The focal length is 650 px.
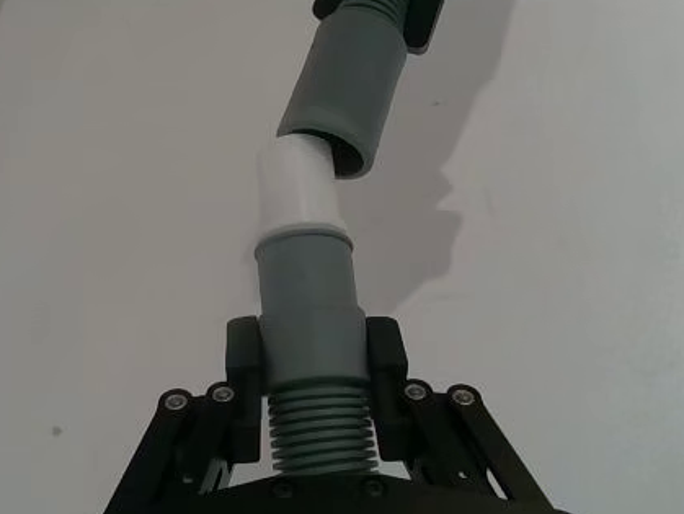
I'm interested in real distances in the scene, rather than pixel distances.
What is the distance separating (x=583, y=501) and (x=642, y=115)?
179 mm

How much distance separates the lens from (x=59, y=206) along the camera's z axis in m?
0.394

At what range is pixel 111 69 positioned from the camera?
44.8 centimetres

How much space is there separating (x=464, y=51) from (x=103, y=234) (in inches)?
9.11

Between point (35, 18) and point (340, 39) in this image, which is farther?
point (35, 18)

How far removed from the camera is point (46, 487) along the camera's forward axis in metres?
0.301

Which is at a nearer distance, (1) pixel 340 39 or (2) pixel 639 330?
(1) pixel 340 39

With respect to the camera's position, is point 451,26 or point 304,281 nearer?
point 304,281

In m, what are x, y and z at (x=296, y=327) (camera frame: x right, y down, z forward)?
(-0.012, 0.018, 0.161)

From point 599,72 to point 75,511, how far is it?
1.090 feet

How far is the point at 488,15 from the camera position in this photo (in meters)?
0.367

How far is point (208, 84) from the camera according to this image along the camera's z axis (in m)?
0.413

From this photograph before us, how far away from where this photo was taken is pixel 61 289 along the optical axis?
36.3 centimetres

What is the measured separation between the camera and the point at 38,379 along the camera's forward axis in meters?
0.337

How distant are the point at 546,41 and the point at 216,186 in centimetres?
19.4

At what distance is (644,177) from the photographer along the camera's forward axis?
298 mm

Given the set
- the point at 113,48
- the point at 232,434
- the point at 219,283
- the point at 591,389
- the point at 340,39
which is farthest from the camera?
the point at 113,48

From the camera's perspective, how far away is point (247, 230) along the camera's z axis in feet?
1.112

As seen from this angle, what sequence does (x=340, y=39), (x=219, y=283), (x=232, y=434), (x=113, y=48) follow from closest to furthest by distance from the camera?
(x=232, y=434)
(x=340, y=39)
(x=219, y=283)
(x=113, y=48)

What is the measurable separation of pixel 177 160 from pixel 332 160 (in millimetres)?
229

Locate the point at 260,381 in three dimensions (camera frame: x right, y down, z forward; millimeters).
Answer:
(-20, 30, 155)

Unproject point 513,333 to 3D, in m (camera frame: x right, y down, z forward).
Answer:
(0.073, 0.033, 0.282)

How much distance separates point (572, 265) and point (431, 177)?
0.081 meters
